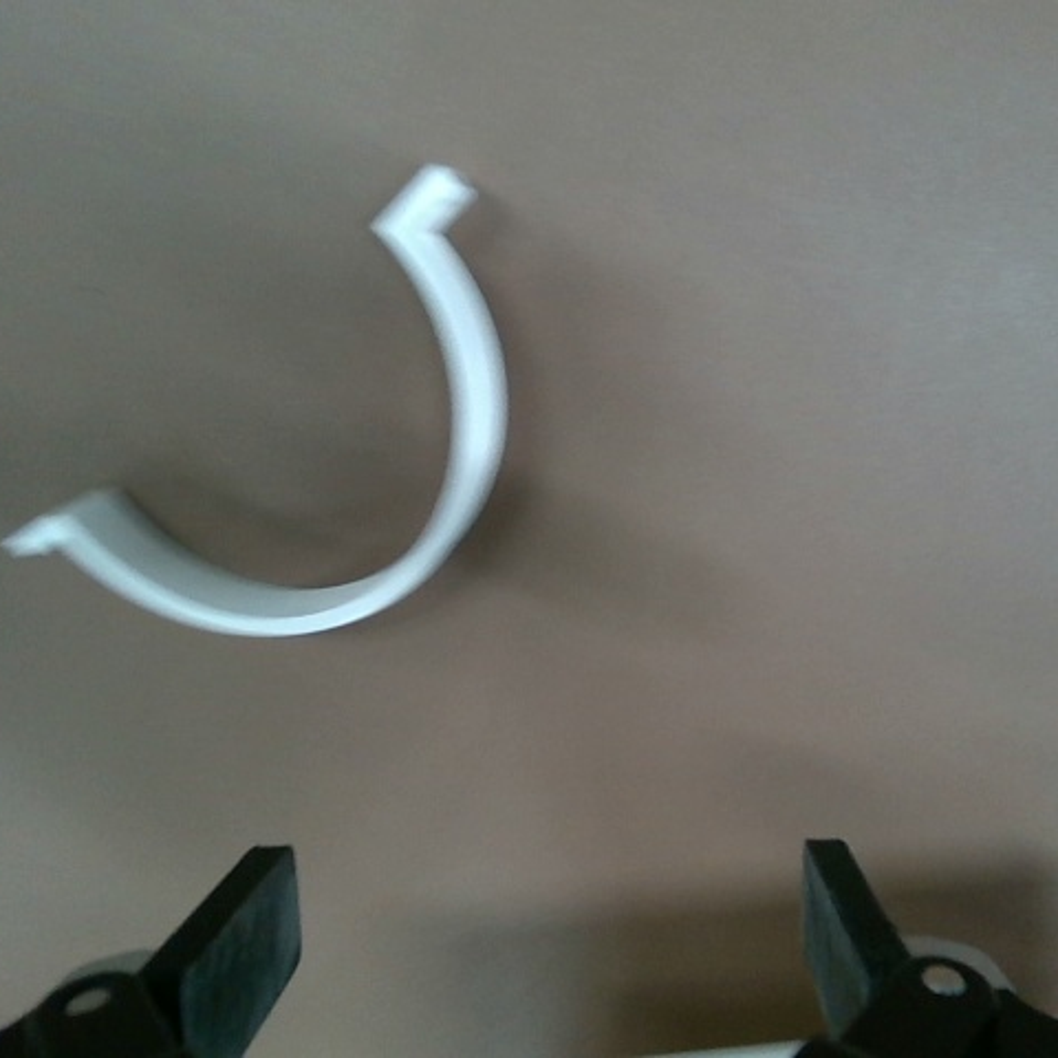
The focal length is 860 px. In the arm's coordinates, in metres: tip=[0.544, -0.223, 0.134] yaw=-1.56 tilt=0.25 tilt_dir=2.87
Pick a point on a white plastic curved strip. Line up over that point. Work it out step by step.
White plastic curved strip: pixel (100, 530)
Where the gripper would land: (606, 586)
Gap right in the image ≈ -0.172 m
Gap up in the image ≈ 0.025 m
Image right, in the arm's axes = (cos(yaw), sin(yaw)) = (cos(-1.56), sin(-1.56)) = (0.011, -1.000)
Image up, in the arm's axes = (-sin(yaw), cos(yaw)) = (1.000, 0.011)
Move = gap right × image right + gap up × image up = -0.172 × (0.011, -1.000) + 0.025 × (1.000, 0.011) = (0.023, 0.172) m
New position = tip + move = (0.544, -0.223) + (0.023, 0.172) = (0.567, -0.051) m
Distance to move = √(0.023² + 0.172²) = 0.174 m
Lined up already (within 0.02 m)? 0.174 ≥ 0.02, so no
